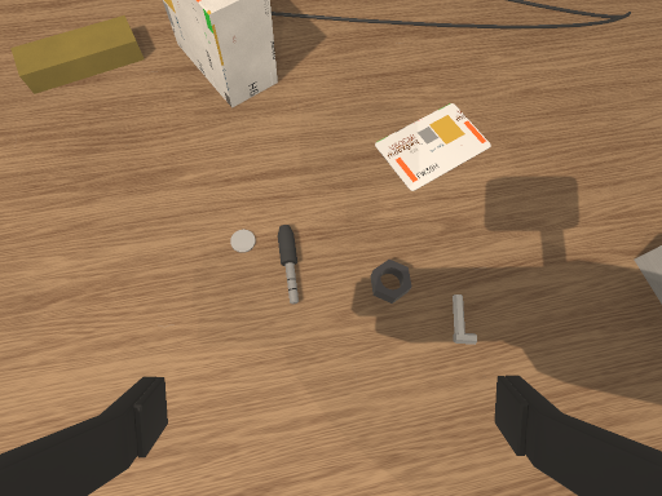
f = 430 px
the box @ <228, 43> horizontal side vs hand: Left.
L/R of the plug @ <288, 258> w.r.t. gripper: Left.
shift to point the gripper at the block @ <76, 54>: Left by 21.0 cm; up by 16.3 cm.
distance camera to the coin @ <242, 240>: 31.9 cm.
